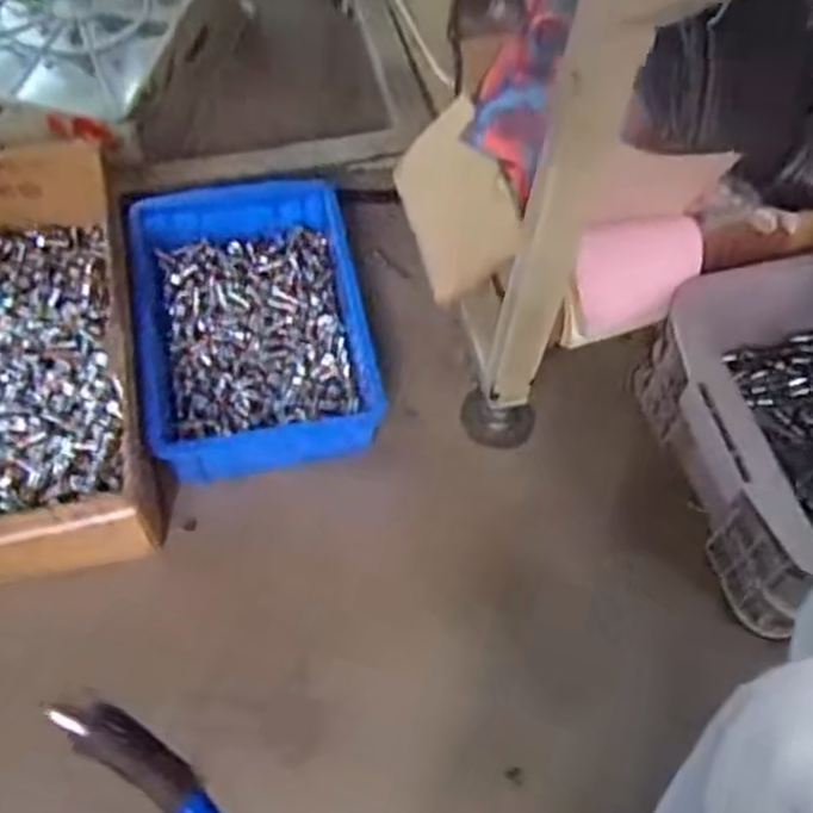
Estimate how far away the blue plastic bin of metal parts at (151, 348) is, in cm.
80.6
